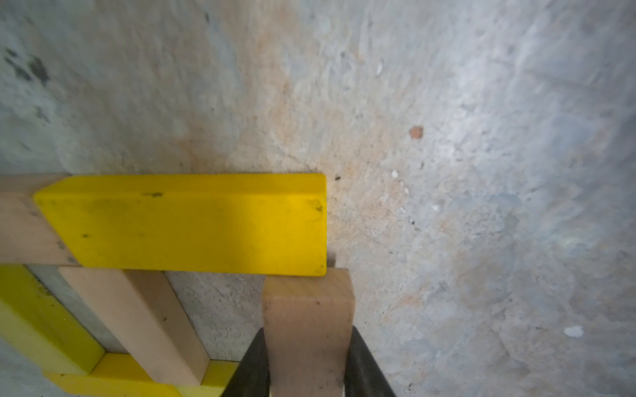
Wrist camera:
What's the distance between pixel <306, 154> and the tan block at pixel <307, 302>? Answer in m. The distance is about 0.04 m.
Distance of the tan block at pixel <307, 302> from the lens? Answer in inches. It's roughly 3 in from the lens.
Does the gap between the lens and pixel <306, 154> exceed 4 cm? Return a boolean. True
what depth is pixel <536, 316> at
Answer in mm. Close to 92 mm.
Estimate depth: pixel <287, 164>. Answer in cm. It's 7 cm away.
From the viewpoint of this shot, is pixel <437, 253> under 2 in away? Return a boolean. False
